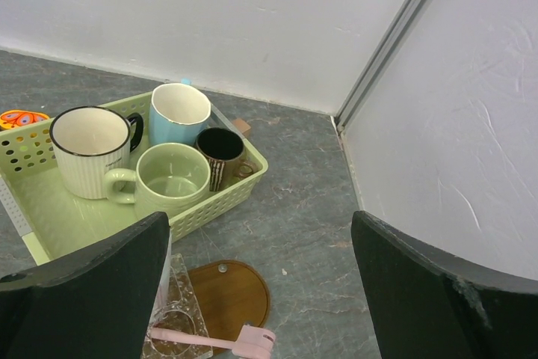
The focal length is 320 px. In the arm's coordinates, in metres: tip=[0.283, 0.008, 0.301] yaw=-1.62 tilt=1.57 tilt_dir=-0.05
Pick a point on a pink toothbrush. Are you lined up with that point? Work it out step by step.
Pink toothbrush: at (205, 341)
Spot straight below the gripper: (205, 326)
Error right in the picture: about 0.000 m
Error up in the picture: about -0.016 m
Picture right, in the arm's axes = (cos(yaw), sin(yaw)) = (cos(-1.62), sin(-1.62)) = (-0.049, -0.999)
Picture up, in the arm's axes = (-sin(yaw), cos(yaw)) = (0.999, -0.049)
Move = error right * picture right + error up * picture up = 0.000 * (-0.049, -0.999) + (-0.016) * (0.999, -0.049) = (-0.016, 0.001) m
New position = tip + move = (0.283, 0.008) + (-0.016, 0.001) = (0.267, 0.009) m
Length of the move = sqrt((-0.016)^2 + 0.001^2) = 0.016 m
Lined up (within 0.02 m)? 0.016 < 0.02, so yes
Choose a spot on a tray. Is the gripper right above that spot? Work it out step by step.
Tray: at (236, 291)
Spot straight below the gripper: (205, 326)
Error right in the picture: about 0.042 m
Error up in the picture: about 0.064 m
Picture right, in the arm's axes = (cos(yaw), sin(yaw)) = (cos(-1.62), sin(-1.62)) = (-0.049, -0.999)
Picture up, in the arm's axes = (-sin(yaw), cos(yaw)) = (0.999, -0.049)
Move = error right * picture right + error up * picture up = 0.042 * (-0.049, -0.999) + 0.064 * (0.999, -0.049) = (0.062, -0.045) m
New position = tip + move = (0.283, 0.008) + (0.062, -0.045) = (0.345, -0.037) m
Length of the move = sqrt(0.062^2 + (-0.045)^2) = 0.077 m
Lined up (within 0.02 m)? 0.077 >= 0.02, so no
